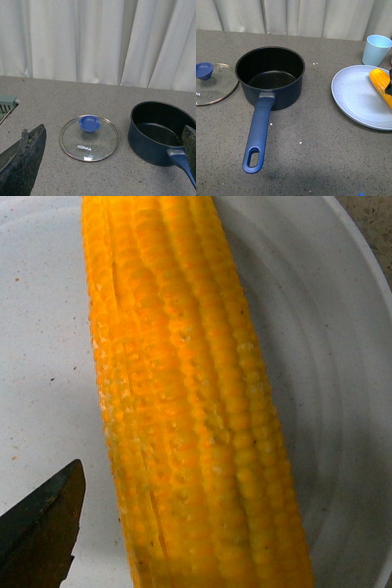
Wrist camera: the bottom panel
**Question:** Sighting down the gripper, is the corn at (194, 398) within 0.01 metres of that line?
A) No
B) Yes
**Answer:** A

